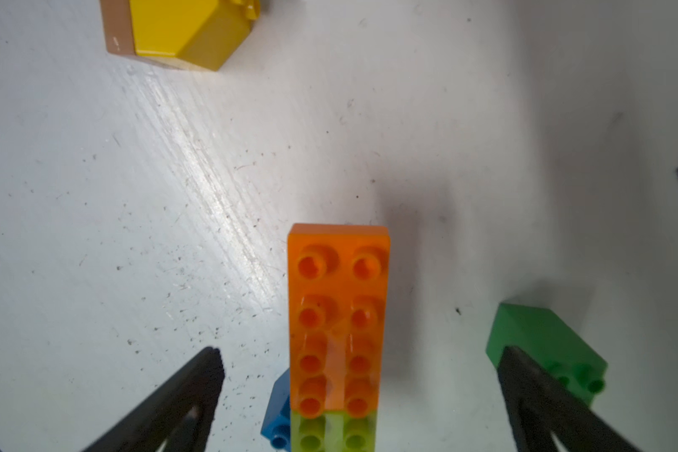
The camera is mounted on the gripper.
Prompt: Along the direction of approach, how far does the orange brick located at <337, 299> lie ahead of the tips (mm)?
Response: About 6 millimeters, forward only.

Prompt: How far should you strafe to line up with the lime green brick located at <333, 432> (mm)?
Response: Something like 10 millimeters to the left.

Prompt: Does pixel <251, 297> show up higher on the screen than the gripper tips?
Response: Yes.

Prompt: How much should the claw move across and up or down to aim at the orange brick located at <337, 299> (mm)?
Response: Shift it 7 millimeters to the left and 20 millimeters up.

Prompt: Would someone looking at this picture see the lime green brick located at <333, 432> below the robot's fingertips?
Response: Yes.

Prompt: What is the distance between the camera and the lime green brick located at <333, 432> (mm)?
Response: It's roughly 106 millimeters from the lens.

